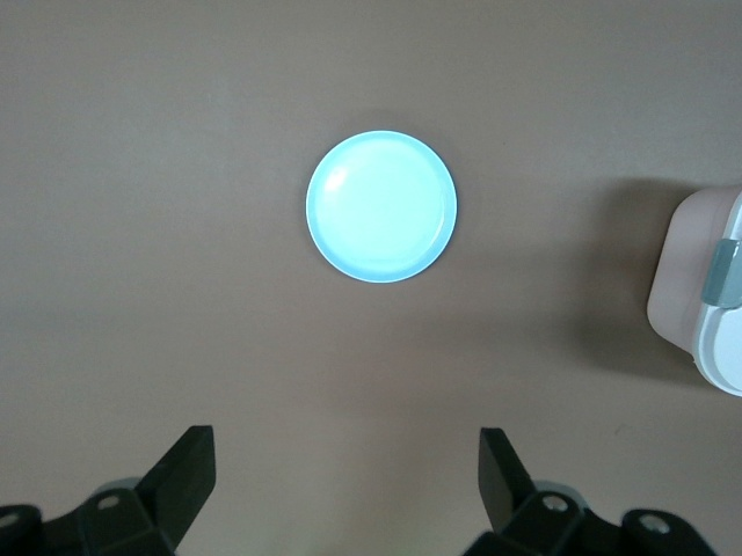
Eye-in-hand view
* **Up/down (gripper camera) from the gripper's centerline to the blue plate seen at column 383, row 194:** up
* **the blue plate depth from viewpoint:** 56.7cm
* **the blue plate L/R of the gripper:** right
